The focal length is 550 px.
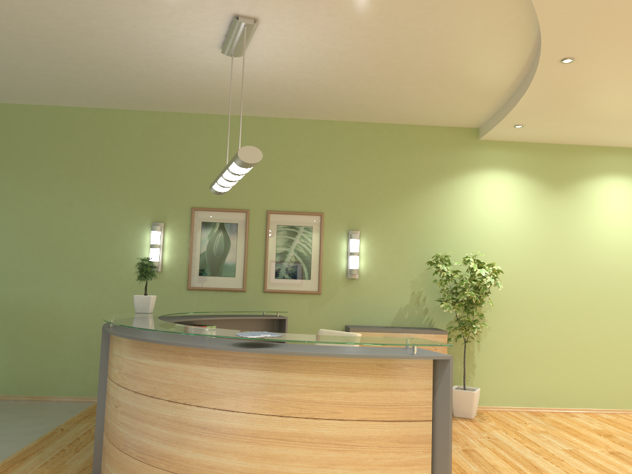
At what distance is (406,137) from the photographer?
688 centimetres

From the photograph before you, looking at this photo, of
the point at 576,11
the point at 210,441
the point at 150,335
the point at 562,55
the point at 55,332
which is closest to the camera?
the point at 210,441

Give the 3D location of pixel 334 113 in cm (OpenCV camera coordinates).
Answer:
(22, -148, 658)

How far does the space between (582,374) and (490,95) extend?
3.63 metres

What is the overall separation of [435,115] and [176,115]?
315 cm

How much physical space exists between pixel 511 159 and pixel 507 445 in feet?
11.5

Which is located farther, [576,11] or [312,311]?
[312,311]

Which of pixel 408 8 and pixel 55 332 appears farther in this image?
pixel 55 332

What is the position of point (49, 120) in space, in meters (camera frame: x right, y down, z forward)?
(-3.23, -1.42, 6.63)

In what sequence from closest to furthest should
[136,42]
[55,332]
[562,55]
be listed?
[562,55], [136,42], [55,332]

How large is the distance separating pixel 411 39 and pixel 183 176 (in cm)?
332

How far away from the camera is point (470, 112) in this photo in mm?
6365

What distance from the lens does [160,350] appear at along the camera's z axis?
10.7ft

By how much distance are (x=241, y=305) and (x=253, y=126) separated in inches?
86.7

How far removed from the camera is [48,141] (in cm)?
660

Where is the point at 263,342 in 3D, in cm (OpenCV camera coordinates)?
(-31, 63, 325)

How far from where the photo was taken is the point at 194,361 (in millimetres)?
3106

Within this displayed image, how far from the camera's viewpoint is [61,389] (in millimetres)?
6360

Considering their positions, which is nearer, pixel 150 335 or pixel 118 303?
pixel 150 335

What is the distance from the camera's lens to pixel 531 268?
6.83 m

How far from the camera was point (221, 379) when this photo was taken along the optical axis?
3017 mm

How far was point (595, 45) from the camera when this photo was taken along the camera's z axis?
13.9ft

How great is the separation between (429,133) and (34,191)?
16.0 ft
